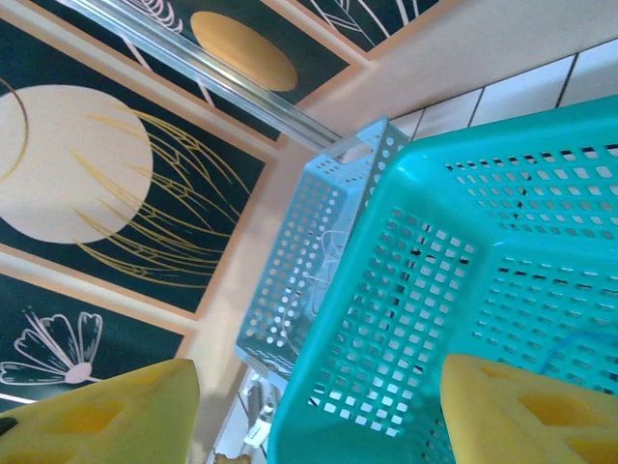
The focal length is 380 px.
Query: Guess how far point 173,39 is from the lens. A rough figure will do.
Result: ~615mm
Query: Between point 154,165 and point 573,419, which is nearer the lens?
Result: point 573,419
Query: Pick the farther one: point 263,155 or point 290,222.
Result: point 263,155
